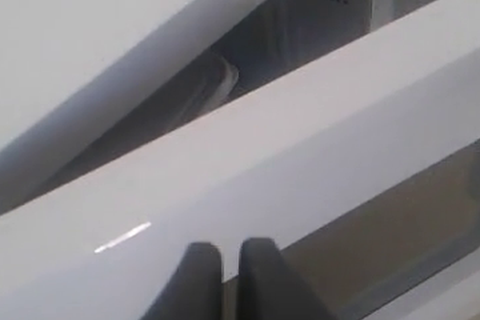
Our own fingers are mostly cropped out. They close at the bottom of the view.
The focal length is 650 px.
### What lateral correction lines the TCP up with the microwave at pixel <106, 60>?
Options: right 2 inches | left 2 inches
left 2 inches

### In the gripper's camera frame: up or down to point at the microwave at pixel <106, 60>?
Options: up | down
up

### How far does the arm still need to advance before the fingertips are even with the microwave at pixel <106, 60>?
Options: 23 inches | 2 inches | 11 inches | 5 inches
5 inches

